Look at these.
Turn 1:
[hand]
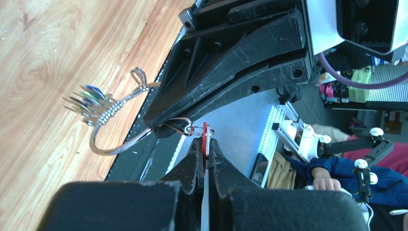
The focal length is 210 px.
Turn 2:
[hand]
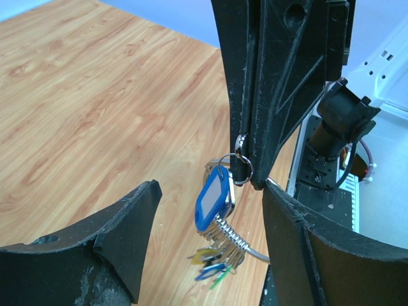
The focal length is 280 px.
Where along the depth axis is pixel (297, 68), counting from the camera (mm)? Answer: 143
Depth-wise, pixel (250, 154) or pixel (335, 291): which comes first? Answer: pixel (335, 291)
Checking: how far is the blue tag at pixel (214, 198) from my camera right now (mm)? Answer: 136
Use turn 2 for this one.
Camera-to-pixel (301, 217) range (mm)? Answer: 95
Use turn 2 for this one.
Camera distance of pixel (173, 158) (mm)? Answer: 474
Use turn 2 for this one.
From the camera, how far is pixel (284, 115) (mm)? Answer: 146
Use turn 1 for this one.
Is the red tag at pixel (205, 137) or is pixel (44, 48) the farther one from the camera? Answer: pixel (44, 48)
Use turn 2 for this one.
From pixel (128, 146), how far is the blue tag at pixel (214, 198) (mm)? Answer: 360
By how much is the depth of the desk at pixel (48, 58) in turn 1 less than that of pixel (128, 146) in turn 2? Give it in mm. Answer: 173
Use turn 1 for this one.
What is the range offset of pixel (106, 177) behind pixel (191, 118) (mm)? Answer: 217
